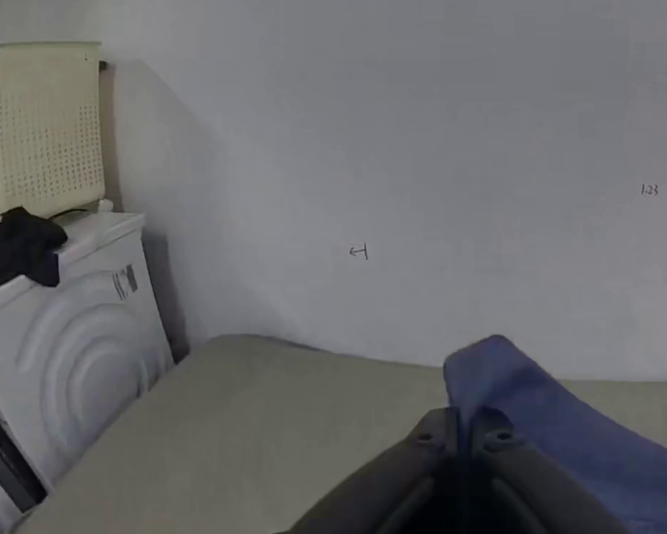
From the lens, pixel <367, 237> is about 941 millimeters away.
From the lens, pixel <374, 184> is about 888 millimeters away.
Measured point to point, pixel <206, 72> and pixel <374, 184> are 536 millimeters apart.
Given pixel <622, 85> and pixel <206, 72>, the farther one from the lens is pixel <206, 72>.
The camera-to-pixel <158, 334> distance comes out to 1153 millimeters.
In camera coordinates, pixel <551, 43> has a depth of 630 millimeters.
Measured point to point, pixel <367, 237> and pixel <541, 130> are 453 millimeters apart.
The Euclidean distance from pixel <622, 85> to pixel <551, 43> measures 169 millimeters.
